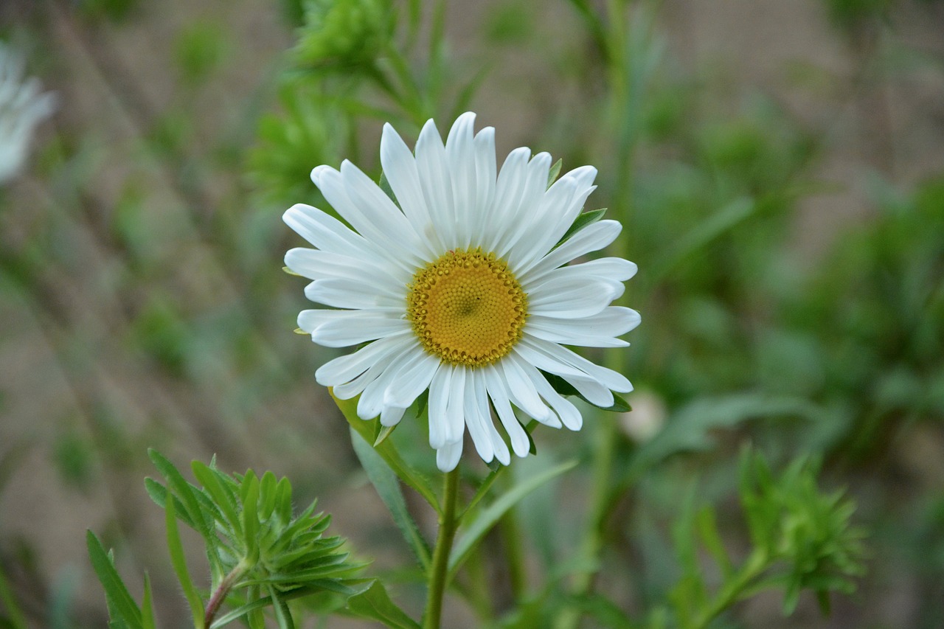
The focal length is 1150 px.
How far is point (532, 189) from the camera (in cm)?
18.7
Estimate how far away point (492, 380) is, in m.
0.199
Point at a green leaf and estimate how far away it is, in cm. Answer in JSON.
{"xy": [391, 498], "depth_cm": 20.7}
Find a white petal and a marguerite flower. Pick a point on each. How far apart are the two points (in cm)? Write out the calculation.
White petal: at (462, 175), depth ≈ 18.9 cm
Marguerite flower: at (462, 289), depth ≈ 20.2 cm
Difference across the image ≈ 1.8 cm
Depth difference = 20.2 - 18.9 = 1.3 cm
Distance = sqrt(difference across the image^2 + depth difference^2) = sqrt(1.8^2 + 1.3^2) = 2.2 cm
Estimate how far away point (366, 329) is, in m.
0.192
